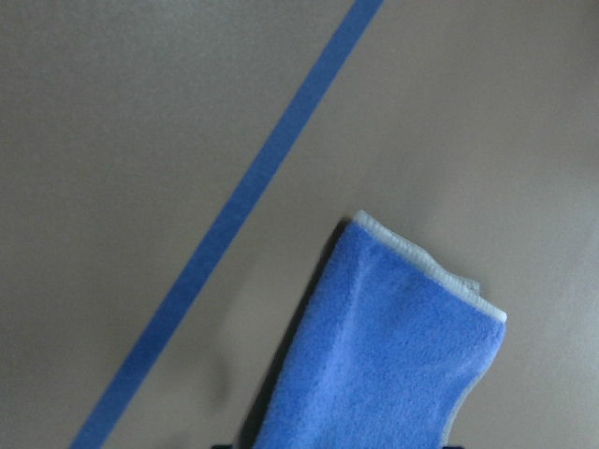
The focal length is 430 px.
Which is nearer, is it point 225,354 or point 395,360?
point 225,354

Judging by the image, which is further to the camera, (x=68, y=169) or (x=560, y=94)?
(x=560, y=94)

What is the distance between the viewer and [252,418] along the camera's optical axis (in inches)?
6.96

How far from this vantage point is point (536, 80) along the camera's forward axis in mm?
227

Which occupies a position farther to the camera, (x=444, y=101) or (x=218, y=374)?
(x=444, y=101)

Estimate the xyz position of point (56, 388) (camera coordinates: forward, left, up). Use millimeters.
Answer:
(137, 77, -53)

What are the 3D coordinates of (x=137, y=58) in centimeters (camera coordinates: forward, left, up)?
(13.0, 4.9, 5.0)

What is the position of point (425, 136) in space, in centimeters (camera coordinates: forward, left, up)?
(19.5, -5.6, 3.9)

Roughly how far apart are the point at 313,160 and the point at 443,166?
0.07 metres

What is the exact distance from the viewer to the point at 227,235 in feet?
0.51

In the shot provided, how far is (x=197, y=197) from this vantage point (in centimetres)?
14.8

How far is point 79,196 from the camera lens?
13.0 centimetres

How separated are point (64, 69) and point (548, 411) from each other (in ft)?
1.14

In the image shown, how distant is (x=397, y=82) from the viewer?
18.1 centimetres

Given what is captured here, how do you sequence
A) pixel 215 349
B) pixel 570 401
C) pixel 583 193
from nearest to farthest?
1. pixel 215 349
2. pixel 583 193
3. pixel 570 401

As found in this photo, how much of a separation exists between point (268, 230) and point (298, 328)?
43 mm

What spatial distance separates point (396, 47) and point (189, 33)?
8.6 centimetres

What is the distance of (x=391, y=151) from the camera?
18.7 cm

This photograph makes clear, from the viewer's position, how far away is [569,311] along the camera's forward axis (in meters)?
0.29

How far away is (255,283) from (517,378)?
20.1cm

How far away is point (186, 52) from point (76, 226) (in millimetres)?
64

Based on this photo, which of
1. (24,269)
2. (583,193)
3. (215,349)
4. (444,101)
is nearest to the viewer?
(24,269)

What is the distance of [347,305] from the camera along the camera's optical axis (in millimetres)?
173
